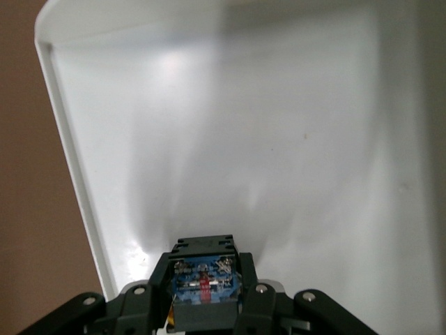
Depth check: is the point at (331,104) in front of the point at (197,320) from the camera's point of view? No.
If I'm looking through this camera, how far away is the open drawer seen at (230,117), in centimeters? 17.7cm.
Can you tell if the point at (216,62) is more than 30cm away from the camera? No.
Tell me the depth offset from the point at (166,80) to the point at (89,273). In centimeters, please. 7.1cm.
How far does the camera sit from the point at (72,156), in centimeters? 17.7cm.
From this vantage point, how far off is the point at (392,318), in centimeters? 19.3cm.
